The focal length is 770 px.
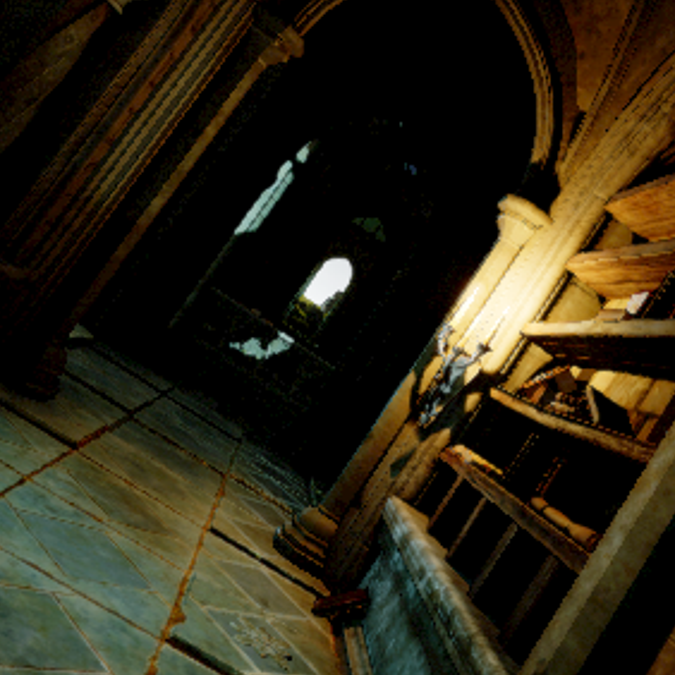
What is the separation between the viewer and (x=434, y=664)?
3.39m

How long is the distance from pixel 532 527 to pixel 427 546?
1.01m

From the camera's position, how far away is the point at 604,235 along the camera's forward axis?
5.58 m

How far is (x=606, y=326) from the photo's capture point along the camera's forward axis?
406 centimetres

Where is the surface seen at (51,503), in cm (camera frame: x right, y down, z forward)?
(-144, 86, 424)

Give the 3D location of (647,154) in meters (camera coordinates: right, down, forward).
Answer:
(2.33, -1.36, 5.41)

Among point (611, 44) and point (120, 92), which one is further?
point (611, 44)

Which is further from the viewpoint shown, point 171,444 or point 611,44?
point 171,444

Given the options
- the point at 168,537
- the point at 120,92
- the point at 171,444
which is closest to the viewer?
the point at 168,537

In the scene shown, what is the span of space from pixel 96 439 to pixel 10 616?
2.83 metres

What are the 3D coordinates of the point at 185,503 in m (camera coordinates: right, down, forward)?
(-1.02, 1.17, 5.62)

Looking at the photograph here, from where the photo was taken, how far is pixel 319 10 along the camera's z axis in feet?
19.1

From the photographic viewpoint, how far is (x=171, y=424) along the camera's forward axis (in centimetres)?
774

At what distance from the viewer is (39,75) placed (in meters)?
4.17

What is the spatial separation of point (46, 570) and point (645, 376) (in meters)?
3.23

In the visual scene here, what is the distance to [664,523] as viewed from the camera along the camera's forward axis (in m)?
1.83

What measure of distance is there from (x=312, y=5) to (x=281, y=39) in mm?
390

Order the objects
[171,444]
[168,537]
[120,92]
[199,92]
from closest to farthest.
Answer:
[168,537] < [120,92] < [199,92] < [171,444]

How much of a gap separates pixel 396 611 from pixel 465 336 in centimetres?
197

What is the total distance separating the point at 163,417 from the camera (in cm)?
785

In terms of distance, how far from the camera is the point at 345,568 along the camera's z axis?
559cm

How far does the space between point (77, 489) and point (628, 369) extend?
3284mm

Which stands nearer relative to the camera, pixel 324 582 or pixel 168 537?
pixel 168 537
